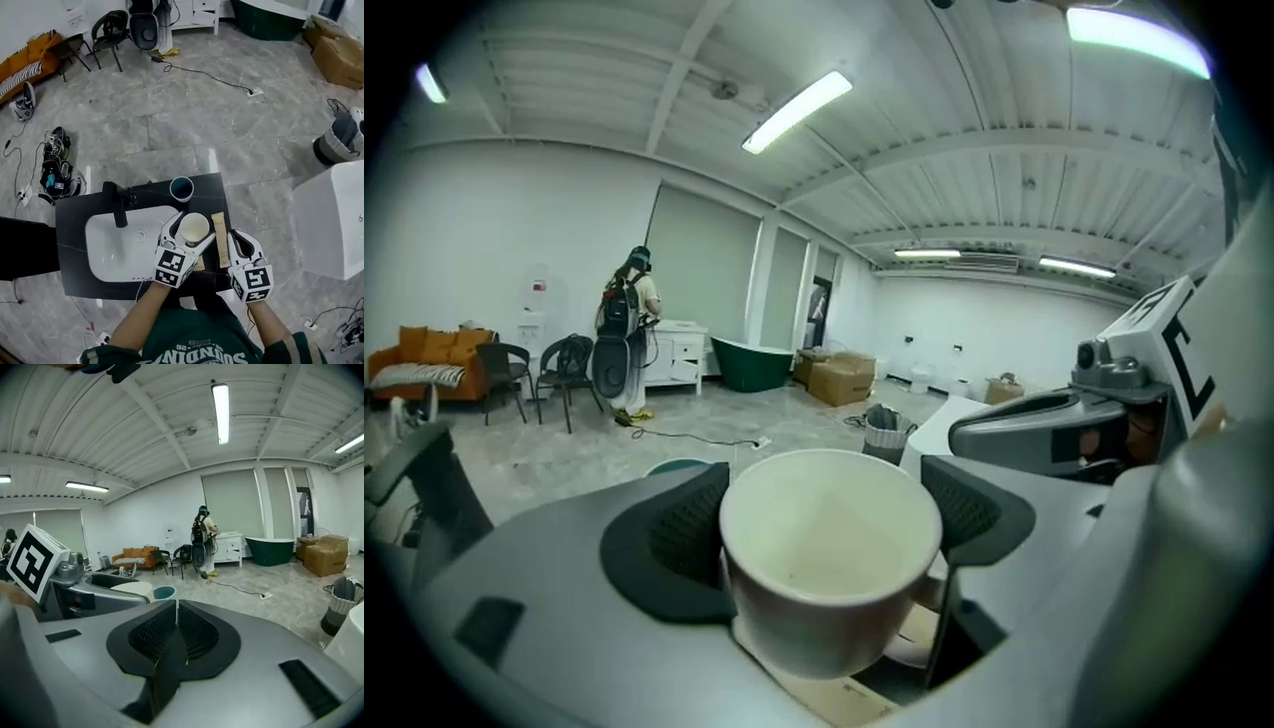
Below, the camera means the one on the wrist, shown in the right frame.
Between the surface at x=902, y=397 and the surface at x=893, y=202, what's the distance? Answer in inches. 121 in
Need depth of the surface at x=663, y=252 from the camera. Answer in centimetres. 210 cm
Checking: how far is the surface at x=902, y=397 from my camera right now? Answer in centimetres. 359 cm
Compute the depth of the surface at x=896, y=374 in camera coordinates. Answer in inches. 195 in
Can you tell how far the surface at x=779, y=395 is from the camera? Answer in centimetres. 276 cm
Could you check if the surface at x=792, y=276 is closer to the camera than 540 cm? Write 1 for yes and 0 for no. 1
